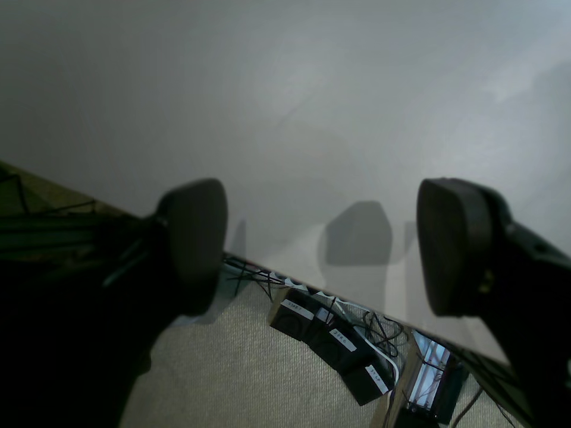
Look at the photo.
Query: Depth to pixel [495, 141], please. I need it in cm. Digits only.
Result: 13.3
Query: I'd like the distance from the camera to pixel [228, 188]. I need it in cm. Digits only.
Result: 14.9
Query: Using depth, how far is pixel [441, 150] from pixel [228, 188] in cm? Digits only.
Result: 9.6
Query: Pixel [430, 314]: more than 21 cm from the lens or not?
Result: No
